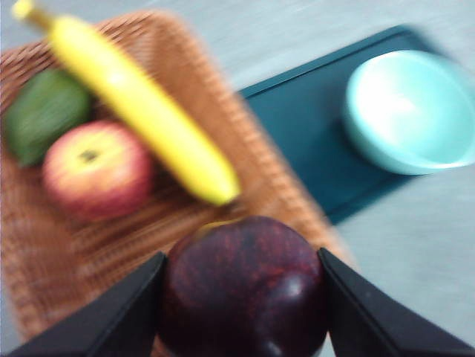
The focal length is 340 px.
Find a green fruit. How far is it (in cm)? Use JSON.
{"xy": [44, 111], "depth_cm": 25.2}
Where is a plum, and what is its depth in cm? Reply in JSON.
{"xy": [245, 294], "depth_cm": 8.9}
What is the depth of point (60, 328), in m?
0.076
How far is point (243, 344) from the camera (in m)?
0.088
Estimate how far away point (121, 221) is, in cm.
27.9
